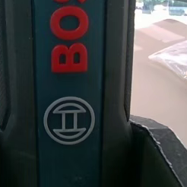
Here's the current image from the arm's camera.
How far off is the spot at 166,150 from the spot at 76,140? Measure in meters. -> 0.020 m
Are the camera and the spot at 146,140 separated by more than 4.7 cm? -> yes
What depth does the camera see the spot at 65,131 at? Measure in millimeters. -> 69 mm
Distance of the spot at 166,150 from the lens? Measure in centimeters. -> 7.0 cm
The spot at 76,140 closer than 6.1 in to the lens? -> yes
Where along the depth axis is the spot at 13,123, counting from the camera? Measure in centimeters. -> 6.8 cm
